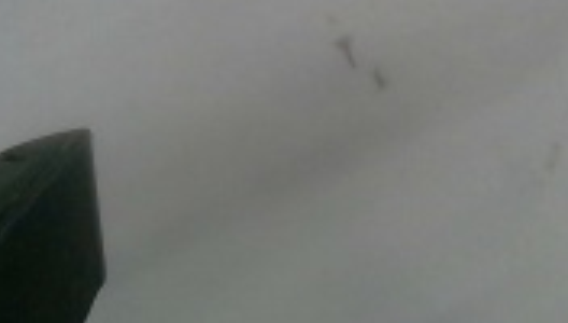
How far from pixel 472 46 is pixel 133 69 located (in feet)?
0.251

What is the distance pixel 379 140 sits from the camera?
16.0cm

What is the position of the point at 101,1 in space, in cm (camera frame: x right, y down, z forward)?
(-3.9, -3.5, 15.2)

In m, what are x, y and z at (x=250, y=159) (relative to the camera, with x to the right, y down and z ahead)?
(-0.008, -0.001, 0.160)

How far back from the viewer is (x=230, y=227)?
0.534 ft

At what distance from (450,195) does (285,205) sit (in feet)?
0.127

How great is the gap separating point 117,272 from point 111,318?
11mm

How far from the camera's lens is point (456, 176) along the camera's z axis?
16.3 cm

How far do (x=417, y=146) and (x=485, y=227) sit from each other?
26 millimetres

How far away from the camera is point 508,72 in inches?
6.28

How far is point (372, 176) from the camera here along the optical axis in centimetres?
16.2

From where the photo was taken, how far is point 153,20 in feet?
0.502

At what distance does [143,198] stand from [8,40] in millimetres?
45

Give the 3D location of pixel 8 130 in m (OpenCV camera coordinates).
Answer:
(-0.060, -0.007, 0.156)

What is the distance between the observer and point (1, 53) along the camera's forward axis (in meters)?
0.153

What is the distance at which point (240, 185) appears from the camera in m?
0.161

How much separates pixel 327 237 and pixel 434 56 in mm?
48

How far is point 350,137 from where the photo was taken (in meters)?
0.160
